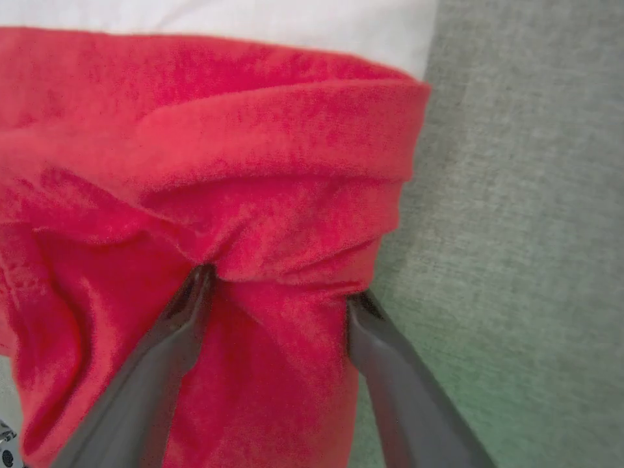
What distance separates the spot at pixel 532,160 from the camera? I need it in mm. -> The spot at pixel 532,160 sits about 85 millimetres away.
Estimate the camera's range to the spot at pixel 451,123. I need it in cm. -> I'd estimate 9.0 centimetres.
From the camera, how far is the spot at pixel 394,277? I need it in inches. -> Depth: 3.6 inches.
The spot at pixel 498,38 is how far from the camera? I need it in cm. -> 9.2 centimetres from the camera.
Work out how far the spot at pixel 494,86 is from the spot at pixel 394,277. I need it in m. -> It's about 0.055 metres.
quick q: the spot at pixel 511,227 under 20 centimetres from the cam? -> yes
